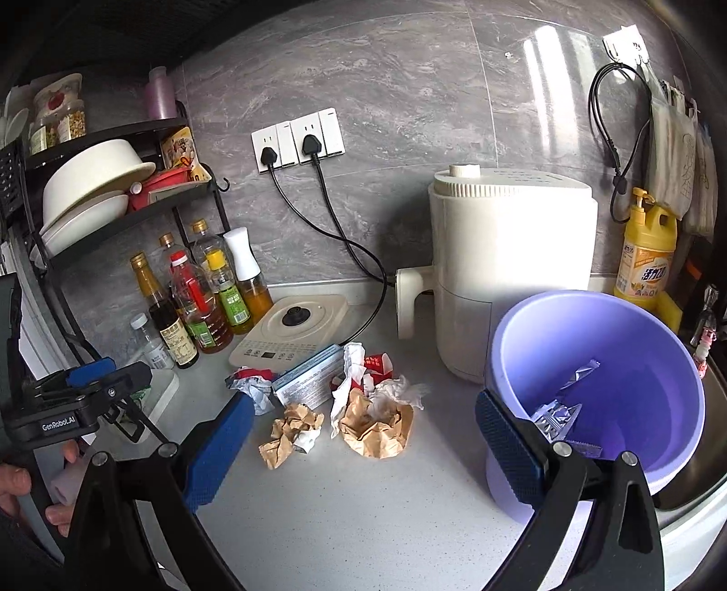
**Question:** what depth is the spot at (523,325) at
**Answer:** 0.205 metres, roughly.

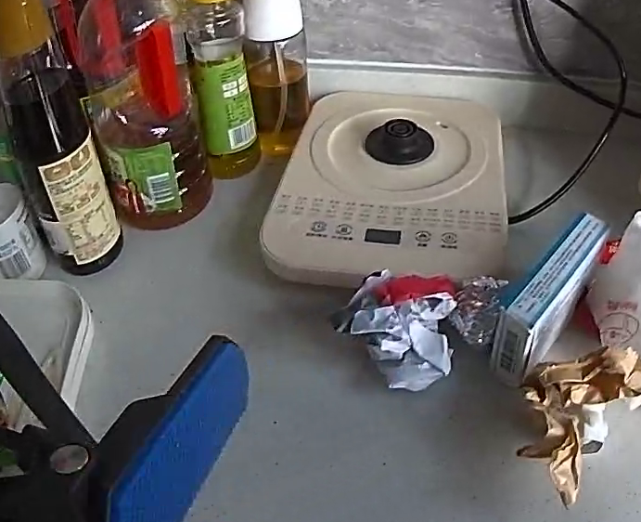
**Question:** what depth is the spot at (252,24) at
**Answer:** 0.425 metres, roughly.

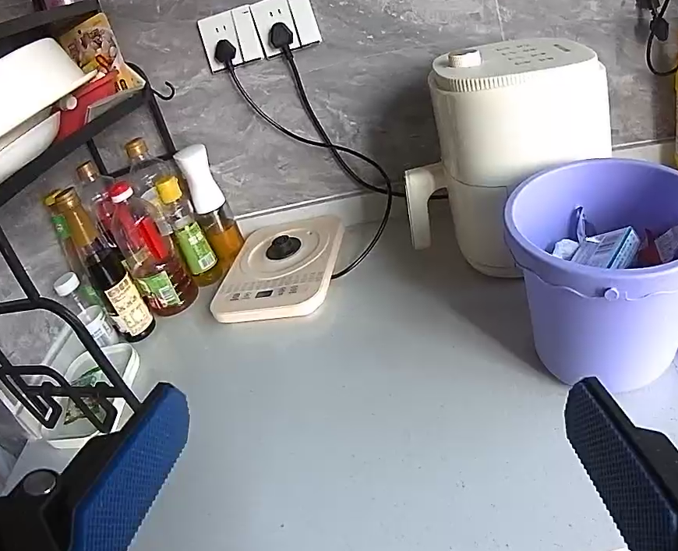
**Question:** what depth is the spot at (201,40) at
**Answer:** 0.647 metres, roughly.

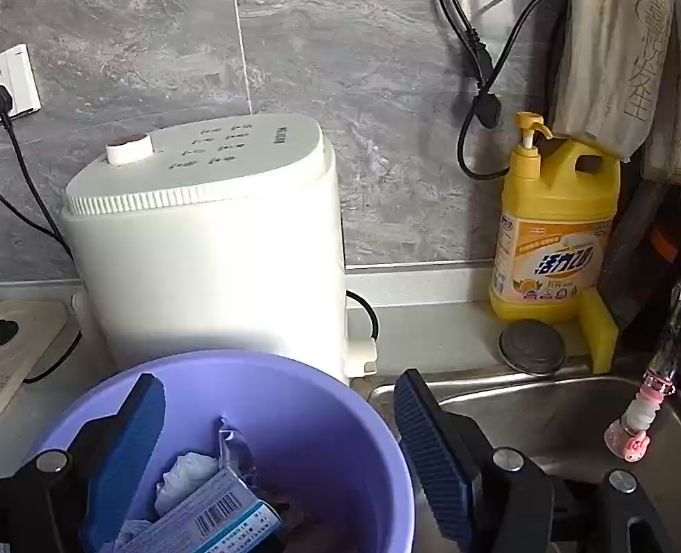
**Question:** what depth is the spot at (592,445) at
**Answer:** 0.450 metres, roughly.

